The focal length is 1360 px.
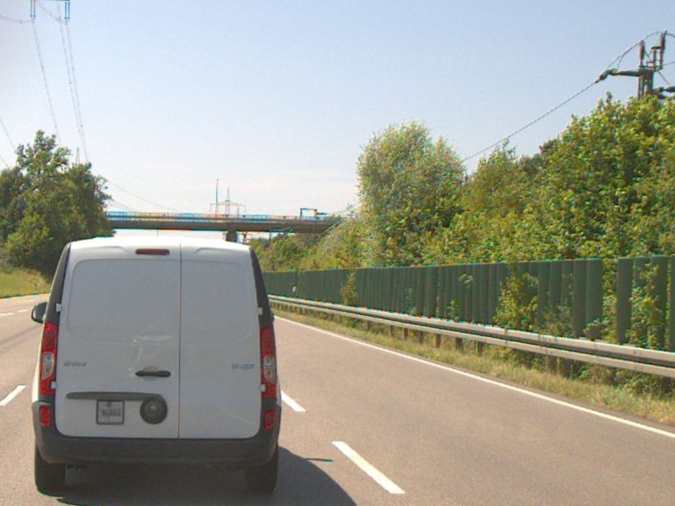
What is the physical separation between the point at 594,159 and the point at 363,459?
1795 centimetres

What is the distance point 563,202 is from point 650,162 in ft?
7.25

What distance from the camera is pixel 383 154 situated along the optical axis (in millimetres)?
53101

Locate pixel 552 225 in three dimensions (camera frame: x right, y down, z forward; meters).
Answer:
(4.83, -0.59, 31.51)

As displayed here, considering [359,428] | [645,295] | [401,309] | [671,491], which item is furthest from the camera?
[401,309]

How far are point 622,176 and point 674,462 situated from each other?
1664 cm

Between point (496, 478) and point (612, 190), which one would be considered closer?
point (496, 478)

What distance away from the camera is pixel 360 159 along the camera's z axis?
54.2 meters

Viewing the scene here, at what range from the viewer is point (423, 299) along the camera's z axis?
35.0 metres

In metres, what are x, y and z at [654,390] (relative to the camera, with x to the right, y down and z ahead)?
(4.27, 1.78, 19.06)

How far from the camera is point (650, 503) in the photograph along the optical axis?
979 cm

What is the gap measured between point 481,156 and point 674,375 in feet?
85.0

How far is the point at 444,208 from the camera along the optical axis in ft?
166

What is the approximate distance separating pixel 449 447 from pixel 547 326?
39.1ft

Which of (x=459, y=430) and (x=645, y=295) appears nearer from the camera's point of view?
(x=459, y=430)

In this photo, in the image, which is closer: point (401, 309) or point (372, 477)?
point (372, 477)

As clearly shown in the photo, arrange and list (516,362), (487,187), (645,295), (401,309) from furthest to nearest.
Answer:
(487,187), (401,309), (516,362), (645,295)

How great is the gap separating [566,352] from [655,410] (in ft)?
15.6

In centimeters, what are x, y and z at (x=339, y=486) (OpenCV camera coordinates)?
(1, 166, 1018)

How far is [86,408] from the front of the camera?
29.4 feet

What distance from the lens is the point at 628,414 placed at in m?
16.7

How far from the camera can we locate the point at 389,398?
59.2 ft

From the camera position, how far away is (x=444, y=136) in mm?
55143
